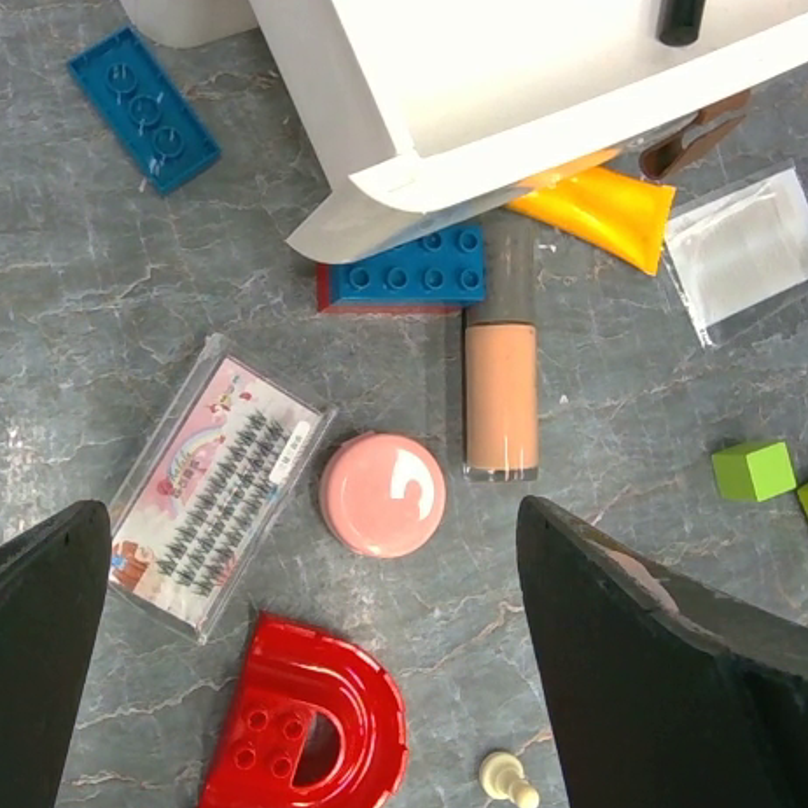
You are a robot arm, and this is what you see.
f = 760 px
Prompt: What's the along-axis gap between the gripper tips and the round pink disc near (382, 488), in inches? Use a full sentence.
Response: The approach-axis offset between the TCP and the round pink disc near (382, 488) is 4.2in.

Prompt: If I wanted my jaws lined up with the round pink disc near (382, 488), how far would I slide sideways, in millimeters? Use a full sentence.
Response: Taken left-right from the claw, the round pink disc near (382, 488) is located 30mm right.

